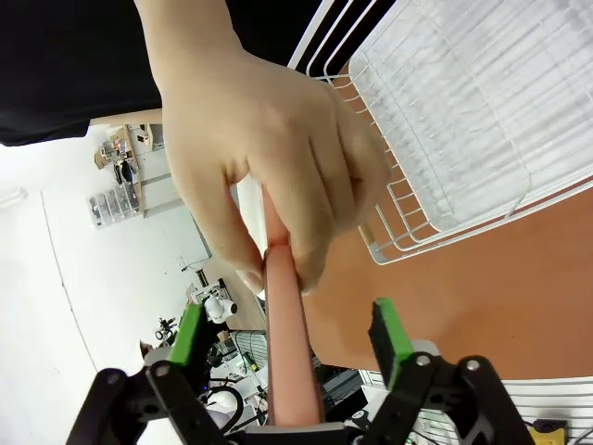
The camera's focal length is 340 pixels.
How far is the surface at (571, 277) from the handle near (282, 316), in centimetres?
39.6 cm.
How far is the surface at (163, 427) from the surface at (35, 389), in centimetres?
216.9 cm.
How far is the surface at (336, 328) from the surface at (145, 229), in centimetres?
492.5 cm.
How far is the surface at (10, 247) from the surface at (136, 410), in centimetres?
599.9 cm.
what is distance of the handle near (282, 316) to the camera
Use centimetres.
13.2 cm.
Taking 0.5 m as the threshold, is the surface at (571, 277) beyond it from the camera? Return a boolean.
False
